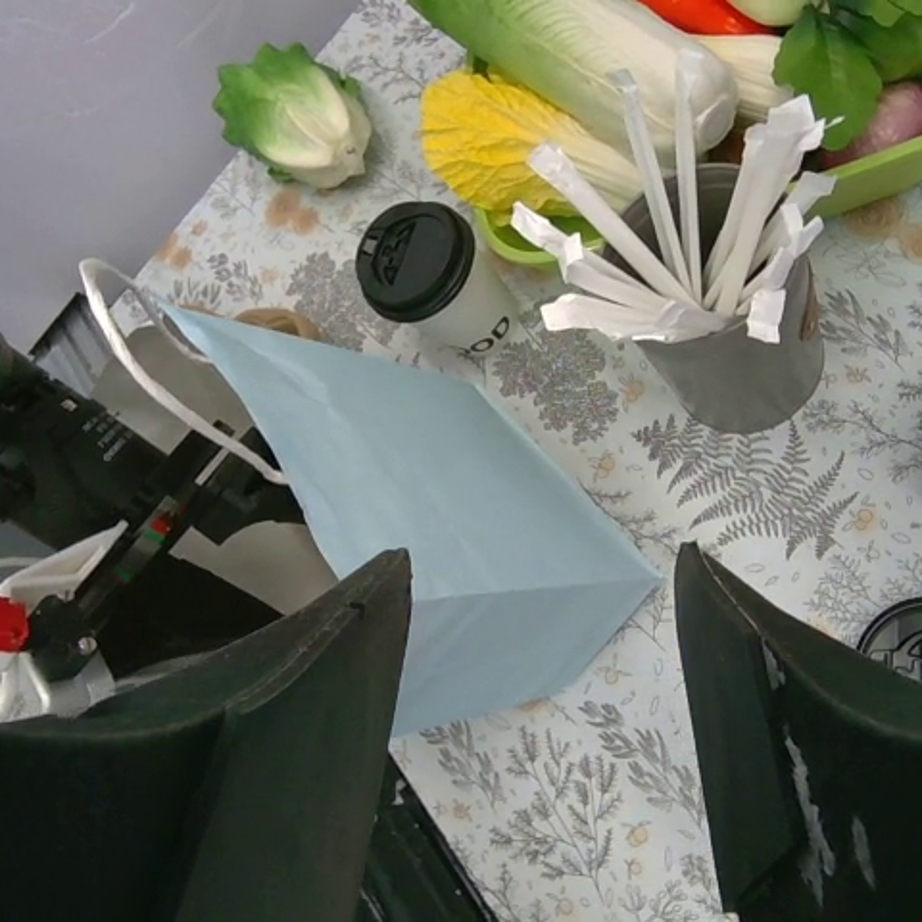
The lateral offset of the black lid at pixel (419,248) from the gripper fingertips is 0.090 m to the left.
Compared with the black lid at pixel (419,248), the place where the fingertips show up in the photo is lower.
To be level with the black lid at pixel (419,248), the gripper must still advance 0.367 m.
